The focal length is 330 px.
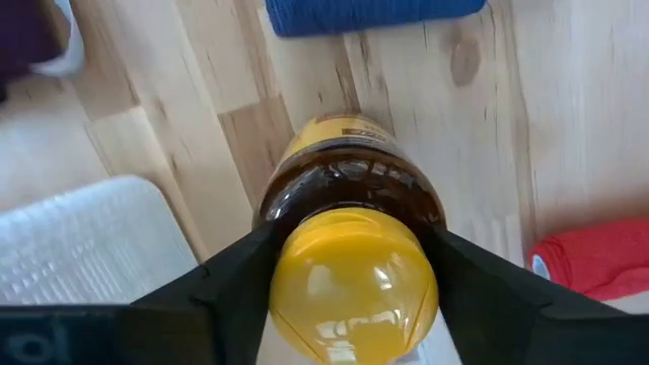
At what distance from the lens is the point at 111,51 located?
18.8 cm

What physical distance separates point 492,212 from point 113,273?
0.23 metres

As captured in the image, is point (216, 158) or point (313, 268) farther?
point (216, 158)

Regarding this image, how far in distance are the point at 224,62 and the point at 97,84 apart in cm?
8.0

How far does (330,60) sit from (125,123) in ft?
0.43

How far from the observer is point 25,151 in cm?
21.2

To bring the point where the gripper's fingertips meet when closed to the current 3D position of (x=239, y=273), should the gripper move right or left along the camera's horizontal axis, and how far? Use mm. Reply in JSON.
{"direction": "left", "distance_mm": 29}

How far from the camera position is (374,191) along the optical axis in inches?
4.00

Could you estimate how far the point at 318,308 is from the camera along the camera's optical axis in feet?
0.27

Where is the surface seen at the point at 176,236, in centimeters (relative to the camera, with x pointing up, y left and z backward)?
(-3.5, 10.3, -22.5)

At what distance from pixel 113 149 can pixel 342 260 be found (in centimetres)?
19.6

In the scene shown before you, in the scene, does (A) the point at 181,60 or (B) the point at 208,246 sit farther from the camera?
(B) the point at 208,246

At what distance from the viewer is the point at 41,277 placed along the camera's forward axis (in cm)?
12.9

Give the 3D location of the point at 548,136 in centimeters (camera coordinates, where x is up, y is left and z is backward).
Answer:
(3.0, -13.5, -19.8)

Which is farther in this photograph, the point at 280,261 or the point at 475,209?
the point at 475,209

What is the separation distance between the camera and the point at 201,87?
7.65 inches

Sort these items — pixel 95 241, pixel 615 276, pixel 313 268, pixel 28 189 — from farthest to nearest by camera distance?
1. pixel 28 189
2. pixel 615 276
3. pixel 95 241
4. pixel 313 268

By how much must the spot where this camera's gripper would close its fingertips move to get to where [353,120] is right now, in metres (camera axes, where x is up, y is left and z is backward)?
(0.051, -0.003, -0.052)

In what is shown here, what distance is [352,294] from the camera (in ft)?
0.27

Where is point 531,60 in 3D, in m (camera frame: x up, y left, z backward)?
(0.070, -0.115, -0.183)

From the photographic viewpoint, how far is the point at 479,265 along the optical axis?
7.7 centimetres

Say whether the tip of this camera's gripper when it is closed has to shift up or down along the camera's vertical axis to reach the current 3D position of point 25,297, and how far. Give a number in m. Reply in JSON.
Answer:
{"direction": "down", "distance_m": 0.023}

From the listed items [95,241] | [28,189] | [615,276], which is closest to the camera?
[95,241]

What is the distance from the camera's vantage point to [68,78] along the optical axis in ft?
0.64

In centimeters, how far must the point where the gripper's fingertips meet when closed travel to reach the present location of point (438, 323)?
18.6

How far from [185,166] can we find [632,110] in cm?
27.4

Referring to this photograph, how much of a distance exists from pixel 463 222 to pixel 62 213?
231 mm
